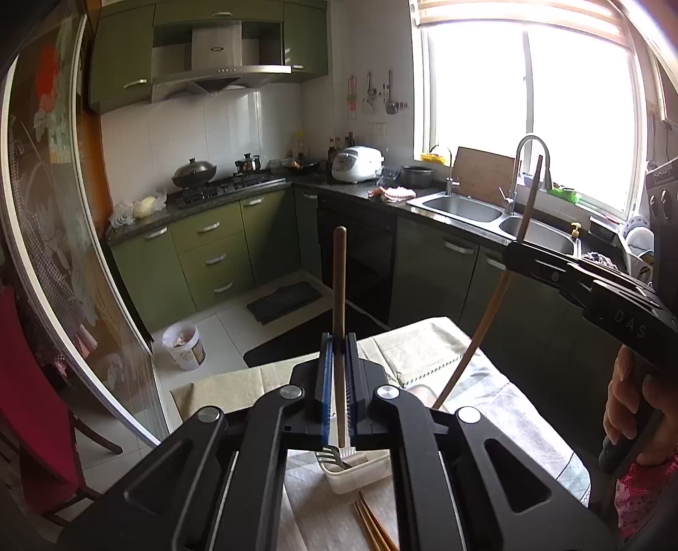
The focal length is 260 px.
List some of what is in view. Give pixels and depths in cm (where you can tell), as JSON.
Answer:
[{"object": "white plastic basket", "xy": [360, 475], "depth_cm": 22.0}, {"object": "double sink", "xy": [487, 212], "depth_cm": 109.6}, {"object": "pale patterned cloth", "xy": [424, 352], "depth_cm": 50.7}, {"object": "stove", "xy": [225, 186], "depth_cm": 152.1}, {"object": "wooden-handled fork", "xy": [339, 296]}]

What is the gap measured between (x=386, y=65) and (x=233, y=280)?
1.83 m

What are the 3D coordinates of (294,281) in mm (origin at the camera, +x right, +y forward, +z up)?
(-332, 2028, -26)

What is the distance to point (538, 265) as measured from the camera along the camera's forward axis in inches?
4.47

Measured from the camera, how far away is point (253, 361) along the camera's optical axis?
1386mm

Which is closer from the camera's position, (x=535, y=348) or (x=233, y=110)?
(x=535, y=348)

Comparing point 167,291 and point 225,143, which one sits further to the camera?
point 225,143

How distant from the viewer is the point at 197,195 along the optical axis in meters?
1.48

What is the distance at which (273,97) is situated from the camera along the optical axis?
1776mm

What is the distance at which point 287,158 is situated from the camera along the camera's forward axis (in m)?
2.10

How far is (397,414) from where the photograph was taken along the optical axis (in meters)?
0.07

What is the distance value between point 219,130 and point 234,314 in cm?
141.5

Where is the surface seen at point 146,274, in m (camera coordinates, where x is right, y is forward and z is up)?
(-1.144, 1.267, 0.021)

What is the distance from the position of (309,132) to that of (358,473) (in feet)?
7.67

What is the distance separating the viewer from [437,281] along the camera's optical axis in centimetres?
107.0

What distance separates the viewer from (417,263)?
3.683 ft

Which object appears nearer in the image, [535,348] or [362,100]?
[535,348]

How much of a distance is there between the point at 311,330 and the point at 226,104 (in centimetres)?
181.7
